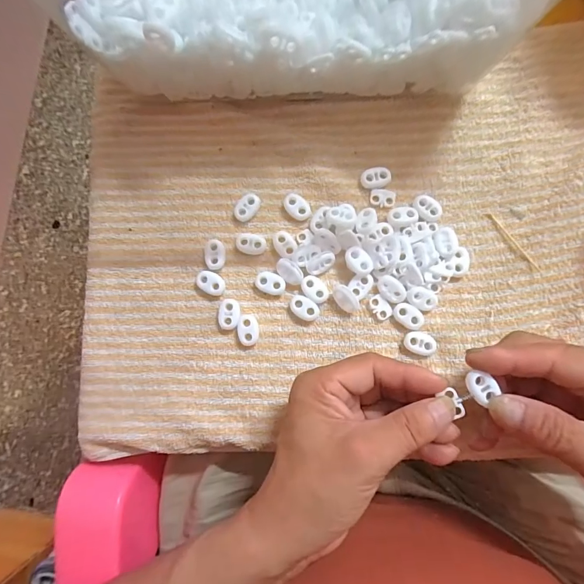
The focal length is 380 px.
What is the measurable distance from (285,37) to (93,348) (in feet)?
0.81

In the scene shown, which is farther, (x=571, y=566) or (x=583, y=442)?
(x=571, y=566)

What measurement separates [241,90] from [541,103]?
0.736 ft

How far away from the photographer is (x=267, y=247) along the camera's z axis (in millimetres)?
287

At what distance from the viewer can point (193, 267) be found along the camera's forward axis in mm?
290

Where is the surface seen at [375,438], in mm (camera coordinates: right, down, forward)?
(43, 76, 200)

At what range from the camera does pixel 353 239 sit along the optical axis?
0.28 metres

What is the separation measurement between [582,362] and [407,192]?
6.18 inches

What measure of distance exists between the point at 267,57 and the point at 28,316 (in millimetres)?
815

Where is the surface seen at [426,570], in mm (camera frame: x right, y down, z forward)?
(81, 168, 231)

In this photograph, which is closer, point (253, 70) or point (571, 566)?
point (253, 70)

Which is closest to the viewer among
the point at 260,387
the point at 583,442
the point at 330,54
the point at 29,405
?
the point at 583,442

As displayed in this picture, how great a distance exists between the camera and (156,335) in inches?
11.25

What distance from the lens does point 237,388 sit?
0.28 metres

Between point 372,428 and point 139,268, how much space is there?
20.2cm

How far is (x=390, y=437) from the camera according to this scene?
0.20 metres

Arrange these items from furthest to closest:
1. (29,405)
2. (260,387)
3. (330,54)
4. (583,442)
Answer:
(29,405), (260,387), (330,54), (583,442)

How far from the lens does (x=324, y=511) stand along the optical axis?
19.1 cm

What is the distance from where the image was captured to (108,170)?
0.30 metres

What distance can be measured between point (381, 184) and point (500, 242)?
97mm

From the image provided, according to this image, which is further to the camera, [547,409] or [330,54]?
[330,54]

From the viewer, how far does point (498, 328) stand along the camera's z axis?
0.905 ft

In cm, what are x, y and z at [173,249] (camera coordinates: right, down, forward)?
(-9.0, -3.3, 29.1)
